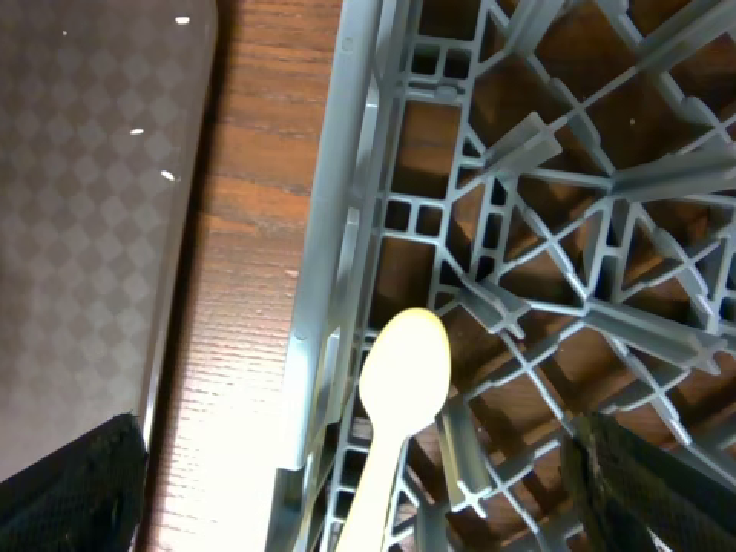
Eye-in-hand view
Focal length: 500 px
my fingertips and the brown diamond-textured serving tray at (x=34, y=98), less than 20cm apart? Nope.
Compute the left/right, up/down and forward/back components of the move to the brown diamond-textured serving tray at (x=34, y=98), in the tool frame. Left by 15.7cm, up by 4.8cm and forward by 18.6cm.
